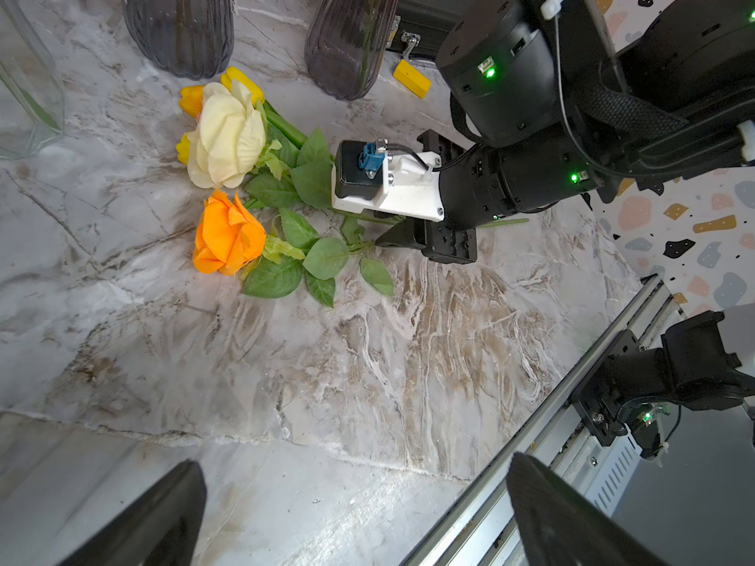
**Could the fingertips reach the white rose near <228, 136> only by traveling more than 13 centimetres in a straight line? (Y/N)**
Y.

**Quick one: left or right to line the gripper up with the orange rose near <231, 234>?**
Left.

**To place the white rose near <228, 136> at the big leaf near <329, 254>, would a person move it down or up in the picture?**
Down.

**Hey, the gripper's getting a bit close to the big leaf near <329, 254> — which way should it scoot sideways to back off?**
Right.

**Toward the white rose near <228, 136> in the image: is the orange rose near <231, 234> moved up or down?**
Up.

